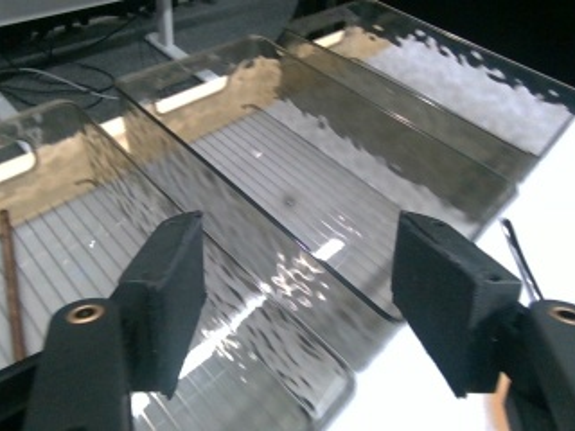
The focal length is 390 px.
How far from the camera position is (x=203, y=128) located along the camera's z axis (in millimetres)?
374

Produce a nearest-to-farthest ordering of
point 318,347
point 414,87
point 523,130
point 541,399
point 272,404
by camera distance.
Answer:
point 541,399 → point 318,347 → point 272,404 → point 523,130 → point 414,87

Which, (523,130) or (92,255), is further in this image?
(523,130)

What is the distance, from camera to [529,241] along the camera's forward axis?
13.74 inches

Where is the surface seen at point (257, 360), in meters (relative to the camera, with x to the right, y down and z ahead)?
(-0.019, 0.090, 0.241)

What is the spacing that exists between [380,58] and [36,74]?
1489 mm

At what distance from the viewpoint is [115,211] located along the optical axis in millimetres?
295

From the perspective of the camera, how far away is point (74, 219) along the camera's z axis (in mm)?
284

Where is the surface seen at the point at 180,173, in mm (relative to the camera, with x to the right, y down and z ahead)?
(-76, -30, 274)

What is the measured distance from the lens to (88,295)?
0.814 feet

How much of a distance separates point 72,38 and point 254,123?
1688 millimetres

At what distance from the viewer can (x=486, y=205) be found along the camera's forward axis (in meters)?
0.29

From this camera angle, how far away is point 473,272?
7.3 centimetres

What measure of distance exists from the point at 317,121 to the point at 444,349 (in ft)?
1.02

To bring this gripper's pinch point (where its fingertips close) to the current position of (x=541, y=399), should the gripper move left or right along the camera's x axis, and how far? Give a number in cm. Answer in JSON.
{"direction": "right", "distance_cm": 3.7}

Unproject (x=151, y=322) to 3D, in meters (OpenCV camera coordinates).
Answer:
(-0.024, 0.019, 0.068)

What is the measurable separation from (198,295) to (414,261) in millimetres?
51

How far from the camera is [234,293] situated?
0.22m

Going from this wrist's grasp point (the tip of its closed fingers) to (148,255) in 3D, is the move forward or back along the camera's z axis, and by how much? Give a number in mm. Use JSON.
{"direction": "back", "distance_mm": 36}

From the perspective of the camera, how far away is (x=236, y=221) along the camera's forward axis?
0.822ft

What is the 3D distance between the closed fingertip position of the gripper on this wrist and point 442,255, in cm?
4.4

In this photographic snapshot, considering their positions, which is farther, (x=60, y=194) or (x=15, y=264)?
(x=60, y=194)

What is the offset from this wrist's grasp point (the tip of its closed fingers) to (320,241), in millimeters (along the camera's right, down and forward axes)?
(23, 13, 197)

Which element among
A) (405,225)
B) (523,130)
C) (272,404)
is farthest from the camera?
(523,130)

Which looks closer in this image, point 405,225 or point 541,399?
point 541,399

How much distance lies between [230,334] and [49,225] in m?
0.16
